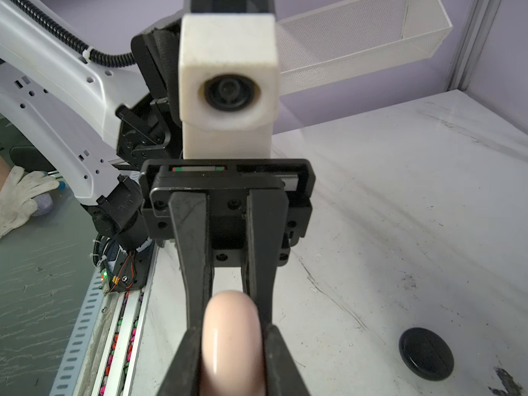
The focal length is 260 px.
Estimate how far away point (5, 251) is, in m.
0.614
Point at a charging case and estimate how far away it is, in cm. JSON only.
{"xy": [228, 352], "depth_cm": 7.4}
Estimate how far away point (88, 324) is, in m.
0.430
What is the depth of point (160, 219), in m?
0.152
